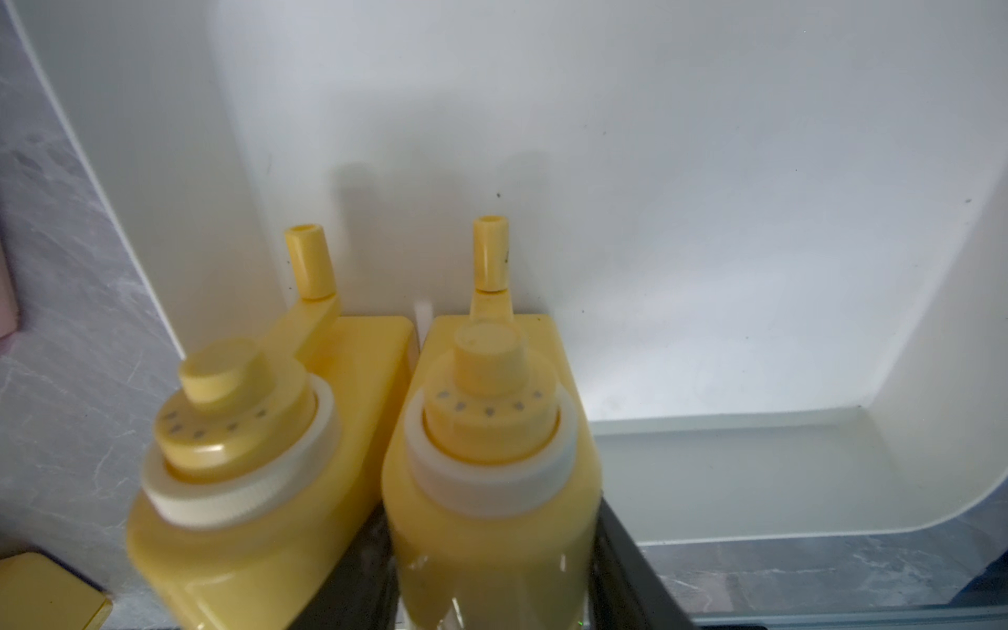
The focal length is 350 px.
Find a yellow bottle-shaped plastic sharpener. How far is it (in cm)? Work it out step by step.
Pixel: (260, 478)
Edges: (179, 377), (372, 509)
Apparent size = √((372 - 179)² + (509 - 377)²) = 234 px
Actual size ≈ 4.6 cm
Distance from the camera = focal length · actual size / apparent size = 350 · 4.6 / 234 = 6.9 cm
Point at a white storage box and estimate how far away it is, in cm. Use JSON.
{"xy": [740, 167], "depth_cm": 11.6}
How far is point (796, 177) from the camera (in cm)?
11.8
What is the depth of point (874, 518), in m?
0.141
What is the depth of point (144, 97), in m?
0.082
